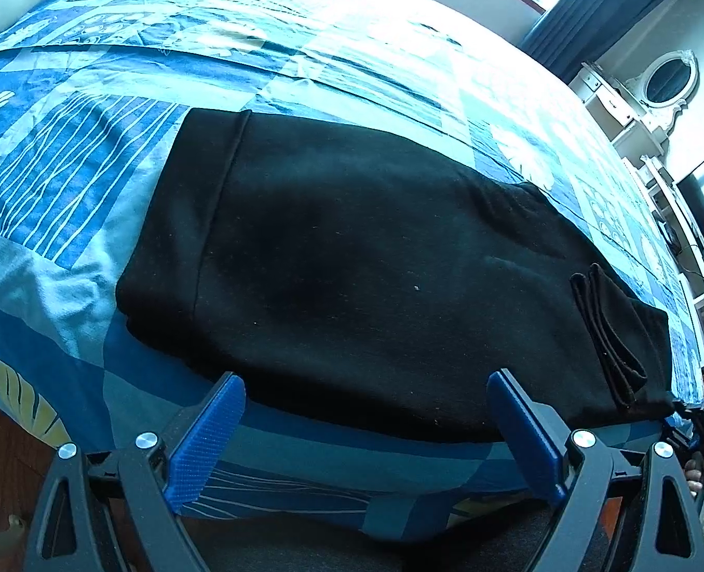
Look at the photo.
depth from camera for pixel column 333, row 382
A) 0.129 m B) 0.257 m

A)

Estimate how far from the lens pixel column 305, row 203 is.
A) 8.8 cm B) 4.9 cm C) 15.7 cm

C)

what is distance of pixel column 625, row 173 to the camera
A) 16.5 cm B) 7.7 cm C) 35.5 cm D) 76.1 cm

D)

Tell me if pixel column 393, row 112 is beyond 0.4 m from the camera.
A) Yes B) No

B)

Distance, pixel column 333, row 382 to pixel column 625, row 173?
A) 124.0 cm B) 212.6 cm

A)

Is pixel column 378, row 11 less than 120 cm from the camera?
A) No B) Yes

B)

